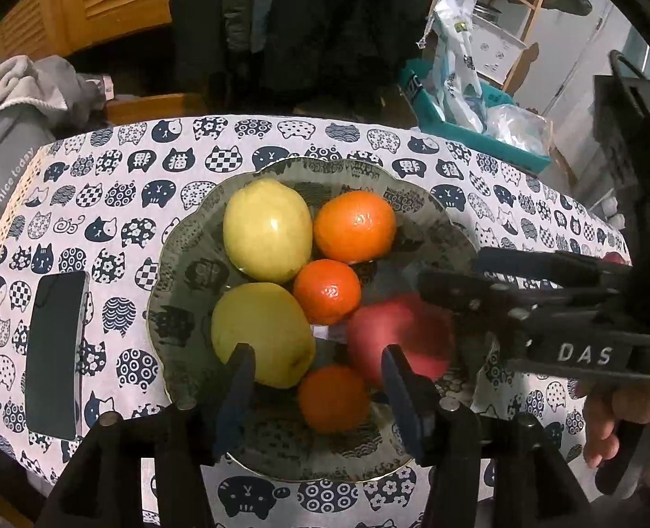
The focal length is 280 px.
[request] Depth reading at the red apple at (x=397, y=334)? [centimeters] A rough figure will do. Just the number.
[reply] 15
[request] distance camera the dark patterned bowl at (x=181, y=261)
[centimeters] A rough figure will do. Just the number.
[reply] 21
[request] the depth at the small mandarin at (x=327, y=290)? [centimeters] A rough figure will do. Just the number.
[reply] 19
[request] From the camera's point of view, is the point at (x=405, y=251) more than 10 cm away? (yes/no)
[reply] Yes
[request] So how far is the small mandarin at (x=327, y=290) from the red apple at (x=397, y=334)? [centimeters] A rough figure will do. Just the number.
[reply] 6
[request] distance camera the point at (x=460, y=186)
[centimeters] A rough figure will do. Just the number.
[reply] 28
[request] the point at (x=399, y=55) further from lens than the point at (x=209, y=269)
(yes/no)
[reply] Yes
